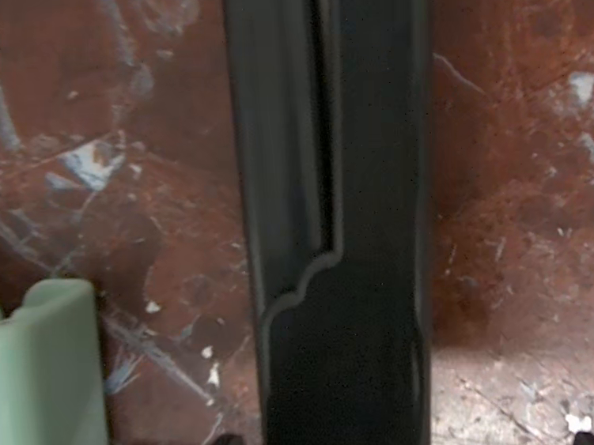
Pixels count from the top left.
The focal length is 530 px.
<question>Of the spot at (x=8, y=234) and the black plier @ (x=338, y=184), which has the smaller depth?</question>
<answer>the black plier @ (x=338, y=184)</answer>
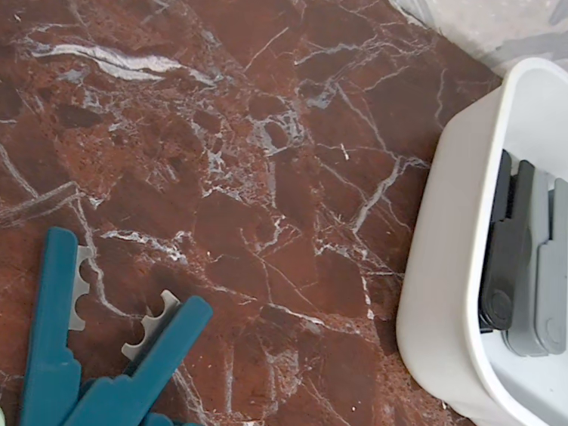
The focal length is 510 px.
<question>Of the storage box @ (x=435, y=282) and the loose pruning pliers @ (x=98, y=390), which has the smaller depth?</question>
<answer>the loose pruning pliers</answer>
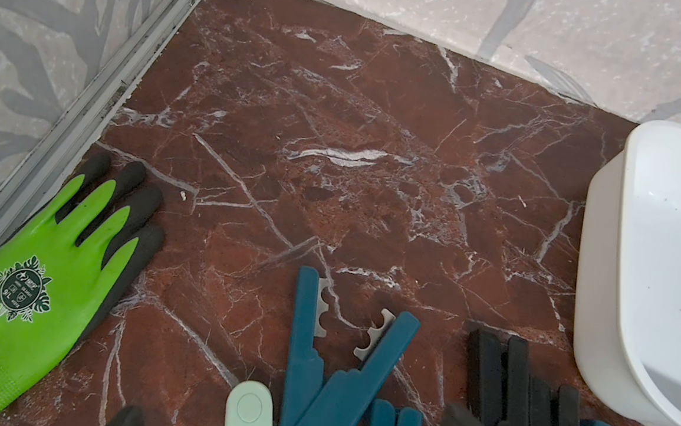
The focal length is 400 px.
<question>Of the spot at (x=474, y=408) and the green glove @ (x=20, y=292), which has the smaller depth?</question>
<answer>the green glove @ (x=20, y=292)</answer>
